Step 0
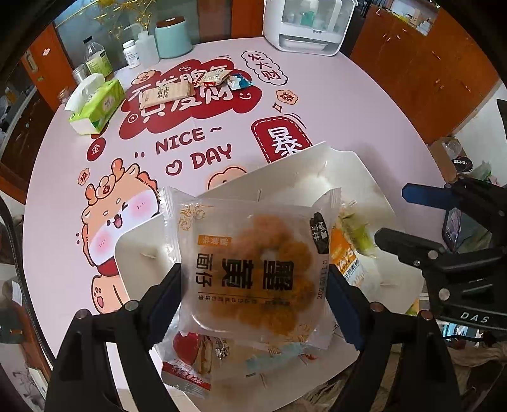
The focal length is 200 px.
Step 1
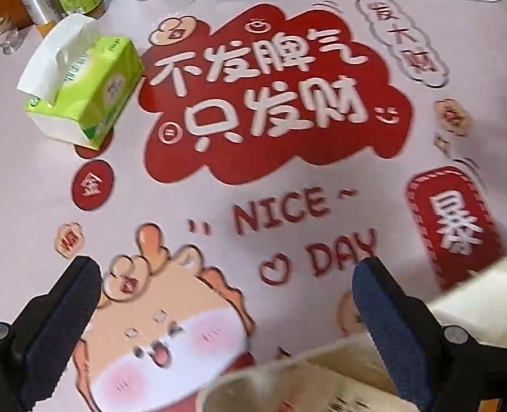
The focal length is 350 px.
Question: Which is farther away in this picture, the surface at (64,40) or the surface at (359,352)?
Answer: The surface at (64,40)

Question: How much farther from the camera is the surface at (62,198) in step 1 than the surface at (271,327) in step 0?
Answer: 25.5 cm

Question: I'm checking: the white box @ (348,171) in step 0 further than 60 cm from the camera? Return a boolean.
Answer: False

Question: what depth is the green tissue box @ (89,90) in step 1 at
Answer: Roughly 33.2 cm

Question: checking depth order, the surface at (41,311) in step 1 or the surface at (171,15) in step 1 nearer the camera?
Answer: The surface at (41,311) in step 1

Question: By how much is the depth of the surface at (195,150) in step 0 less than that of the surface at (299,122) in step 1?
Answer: 6.9 cm

